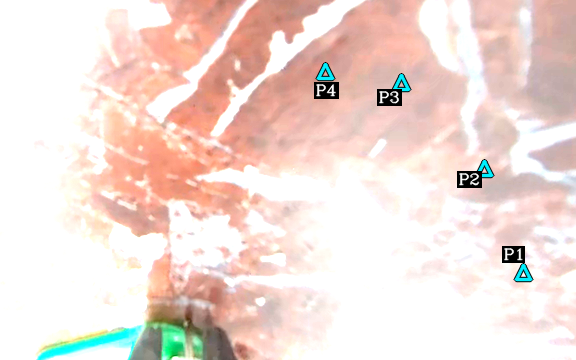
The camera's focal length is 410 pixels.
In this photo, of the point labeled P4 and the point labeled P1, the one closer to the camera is the point labeled P4.
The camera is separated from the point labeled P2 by 80 mm.
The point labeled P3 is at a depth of 66 mm.
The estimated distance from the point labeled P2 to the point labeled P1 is 31 mm.
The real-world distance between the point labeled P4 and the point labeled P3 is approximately 11 mm.
